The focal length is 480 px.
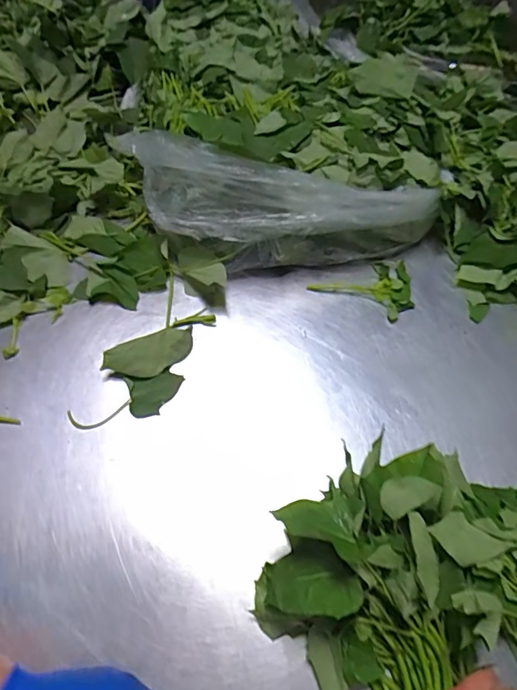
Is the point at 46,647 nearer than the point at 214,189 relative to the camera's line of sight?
Yes

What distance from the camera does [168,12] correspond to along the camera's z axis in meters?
0.792

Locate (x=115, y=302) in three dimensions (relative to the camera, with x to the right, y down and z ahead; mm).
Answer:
(-189, -56, 633)

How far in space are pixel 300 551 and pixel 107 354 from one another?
1.009ft

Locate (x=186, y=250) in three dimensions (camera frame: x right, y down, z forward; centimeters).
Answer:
(-9.5, -12.4, 63.1)

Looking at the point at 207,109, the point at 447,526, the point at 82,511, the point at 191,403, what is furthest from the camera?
the point at 207,109

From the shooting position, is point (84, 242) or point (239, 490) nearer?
point (239, 490)

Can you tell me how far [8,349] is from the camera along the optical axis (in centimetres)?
59.1

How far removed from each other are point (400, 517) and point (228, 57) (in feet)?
2.245

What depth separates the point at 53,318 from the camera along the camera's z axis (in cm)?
61.8

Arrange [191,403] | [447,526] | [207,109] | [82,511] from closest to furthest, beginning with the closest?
[447,526], [82,511], [191,403], [207,109]

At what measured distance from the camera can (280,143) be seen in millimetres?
614

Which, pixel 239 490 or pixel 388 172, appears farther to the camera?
pixel 388 172

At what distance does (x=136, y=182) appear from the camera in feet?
2.335

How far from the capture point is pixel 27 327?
0.609m

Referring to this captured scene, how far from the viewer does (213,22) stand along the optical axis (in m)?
0.776

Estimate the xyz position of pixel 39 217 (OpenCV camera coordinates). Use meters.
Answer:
(-0.308, -0.179, 0.672)

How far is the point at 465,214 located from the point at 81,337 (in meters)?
0.552

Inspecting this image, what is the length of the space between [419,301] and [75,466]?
1.543 feet

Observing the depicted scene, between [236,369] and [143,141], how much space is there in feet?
1.099

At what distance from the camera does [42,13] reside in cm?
82.9

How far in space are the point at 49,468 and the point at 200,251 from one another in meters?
0.317

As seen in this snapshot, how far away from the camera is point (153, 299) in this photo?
2.085 feet
